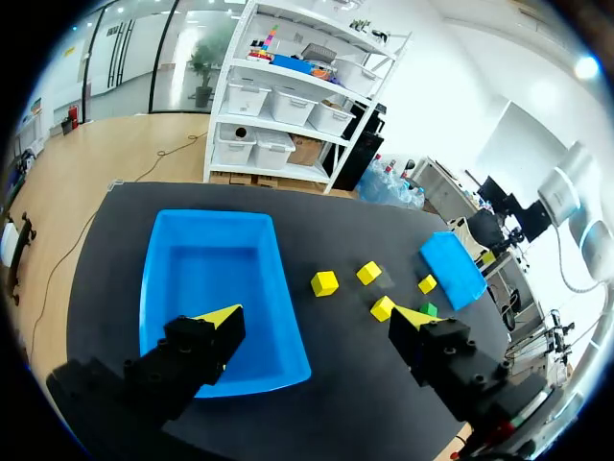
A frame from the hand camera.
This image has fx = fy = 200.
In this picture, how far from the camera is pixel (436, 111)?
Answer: I'd estimate 2.037 m.
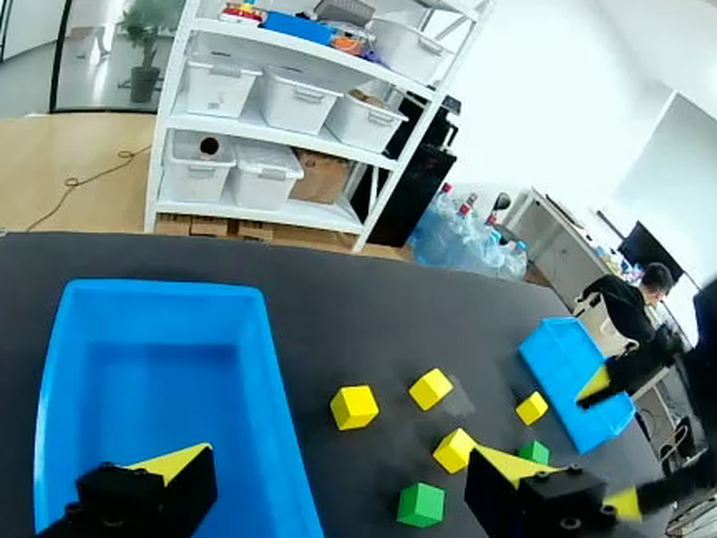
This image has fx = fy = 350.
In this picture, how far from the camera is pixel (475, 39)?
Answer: I'd estimate 1.289 m.
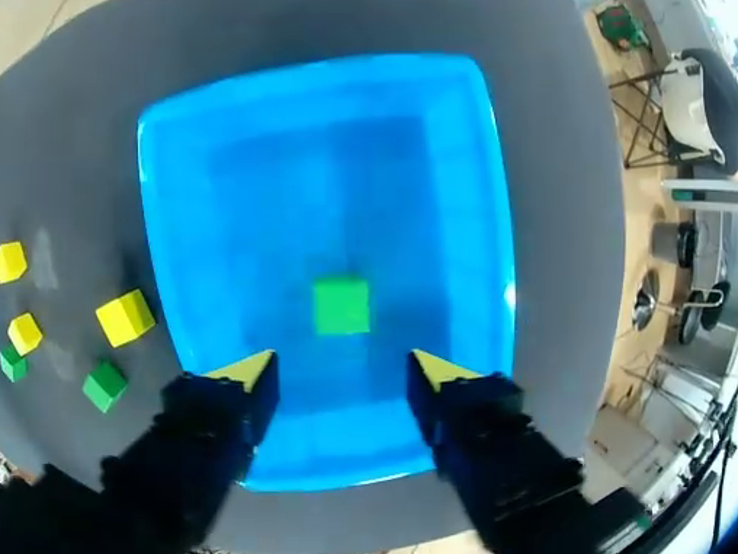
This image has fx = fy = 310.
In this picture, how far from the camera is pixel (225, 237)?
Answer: I'd estimate 0.184 m.
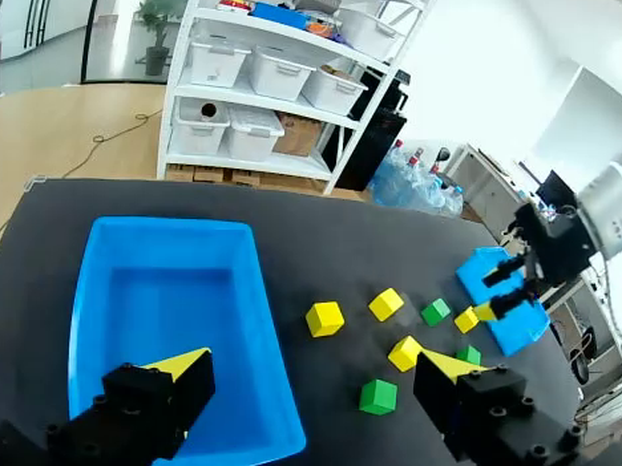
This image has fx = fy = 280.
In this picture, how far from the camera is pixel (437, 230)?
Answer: I'd estimate 0.646 m.
